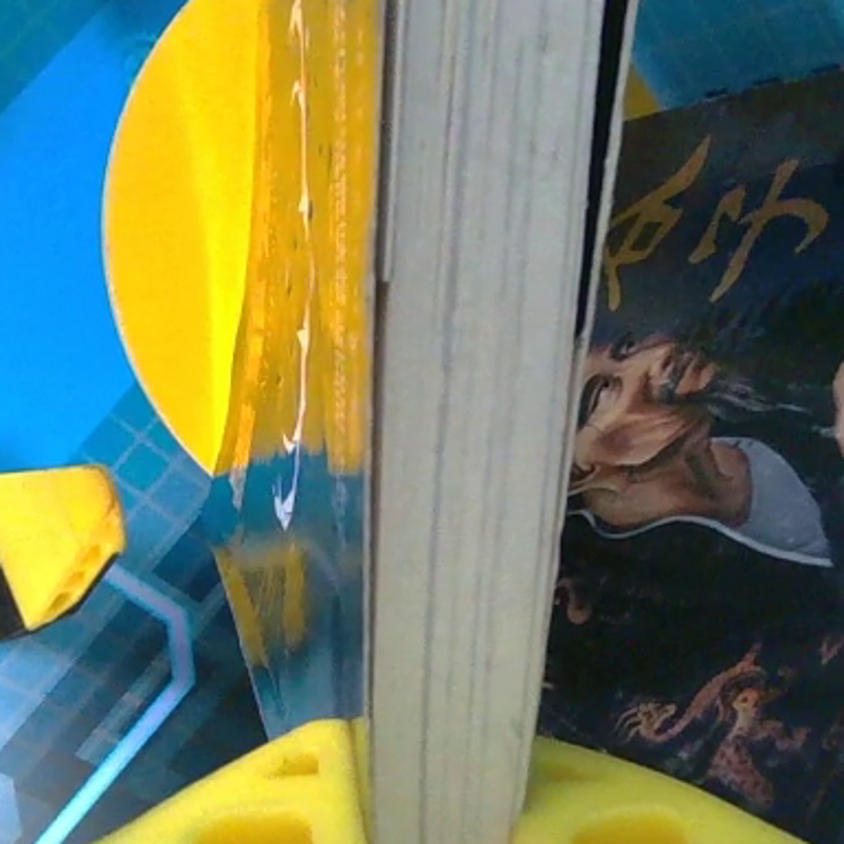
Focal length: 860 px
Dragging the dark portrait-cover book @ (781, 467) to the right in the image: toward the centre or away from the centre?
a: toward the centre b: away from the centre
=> b
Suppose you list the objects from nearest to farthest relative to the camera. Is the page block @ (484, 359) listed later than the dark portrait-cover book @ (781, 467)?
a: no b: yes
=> a
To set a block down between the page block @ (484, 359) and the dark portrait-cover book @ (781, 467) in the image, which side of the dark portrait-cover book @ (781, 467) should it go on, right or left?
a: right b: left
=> b
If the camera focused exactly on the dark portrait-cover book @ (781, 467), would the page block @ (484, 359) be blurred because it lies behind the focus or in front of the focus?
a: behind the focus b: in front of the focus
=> b
